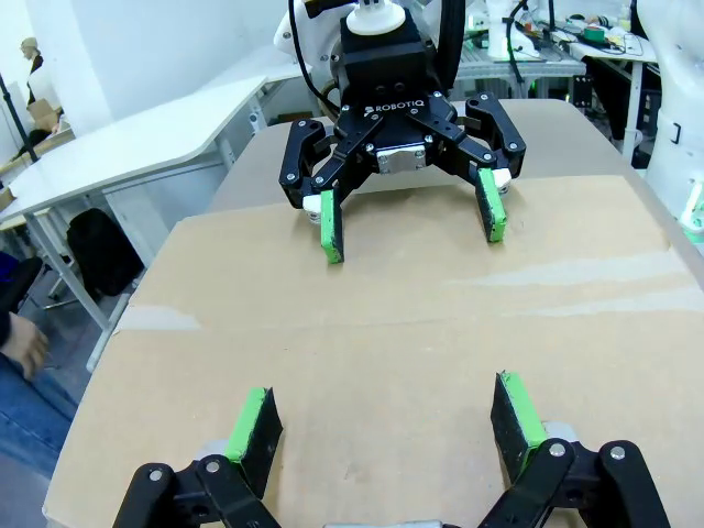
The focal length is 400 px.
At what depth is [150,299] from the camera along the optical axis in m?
0.252

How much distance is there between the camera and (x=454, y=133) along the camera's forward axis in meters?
0.238

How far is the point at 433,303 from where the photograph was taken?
0.202 metres

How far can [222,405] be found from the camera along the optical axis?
0.177 metres

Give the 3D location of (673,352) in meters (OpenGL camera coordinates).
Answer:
(0.163, -0.039, -0.146)

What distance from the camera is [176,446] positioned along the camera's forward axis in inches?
6.35

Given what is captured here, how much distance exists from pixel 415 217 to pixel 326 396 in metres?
0.150

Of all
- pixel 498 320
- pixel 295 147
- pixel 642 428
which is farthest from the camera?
pixel 295 147

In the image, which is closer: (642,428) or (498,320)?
(642,428)

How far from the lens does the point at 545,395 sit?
148 millimetres

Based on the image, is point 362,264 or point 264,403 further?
point 362,264

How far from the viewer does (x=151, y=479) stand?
0.088 meters

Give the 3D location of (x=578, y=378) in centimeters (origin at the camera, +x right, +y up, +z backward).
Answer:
(10.4, -4.7, -15.1)

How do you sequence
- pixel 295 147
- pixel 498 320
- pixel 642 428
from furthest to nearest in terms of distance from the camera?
pixel 295 147, pixel 498 320, pixel 642 428

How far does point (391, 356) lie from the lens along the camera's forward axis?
0.182m

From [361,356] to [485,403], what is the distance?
0.201ft

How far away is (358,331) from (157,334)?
0.124 meters

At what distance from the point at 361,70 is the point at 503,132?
10.5cm

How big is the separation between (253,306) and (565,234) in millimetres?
195

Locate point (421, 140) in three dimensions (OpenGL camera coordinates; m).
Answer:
(0.051, 0.086, -0.246)

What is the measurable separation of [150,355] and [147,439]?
0.195 feet

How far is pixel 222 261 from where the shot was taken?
26.7 cm

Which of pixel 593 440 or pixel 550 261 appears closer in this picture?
pixel 593 440
